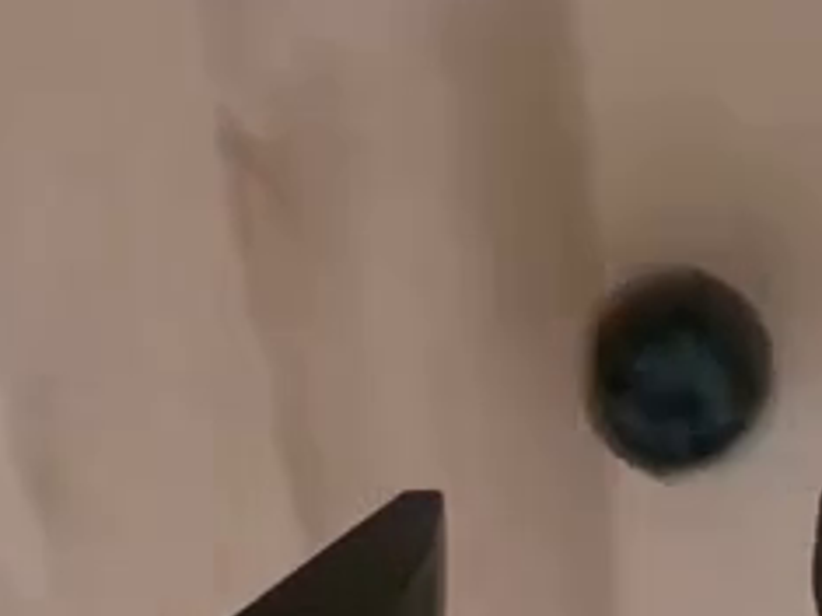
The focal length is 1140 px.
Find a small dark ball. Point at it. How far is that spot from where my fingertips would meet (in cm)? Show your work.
Where the fingertips would meet: at (654, 537), depth: about 10.9 cm
Small dark ball: at (680, 369), depth: about 13.1 cm
Ahead = object depth - fingertip depth = 13.1 - 10.9 = 2.2 cm
Right of the fingertips: about 0.5 cm
Down from the fingertips: about -1.6 cm
Total distance = sqrt(ahead^2 + right^2 + down^2) = sqrt(2.2^2 + 0.5^2 + (-1.6)^2) = 2.8 cm
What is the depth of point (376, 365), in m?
0.151
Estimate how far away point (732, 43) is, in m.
0.129
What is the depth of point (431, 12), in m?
0.135
